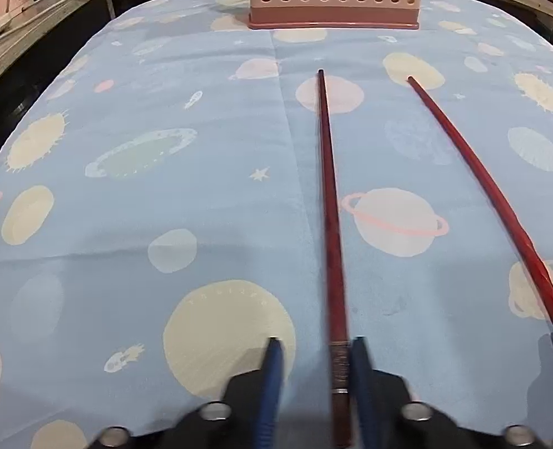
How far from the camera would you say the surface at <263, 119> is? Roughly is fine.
21 centimetres
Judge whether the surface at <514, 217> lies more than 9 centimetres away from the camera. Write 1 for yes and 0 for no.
1
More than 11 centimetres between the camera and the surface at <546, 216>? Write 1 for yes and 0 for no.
1
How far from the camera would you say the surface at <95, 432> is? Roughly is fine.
11 centimetres
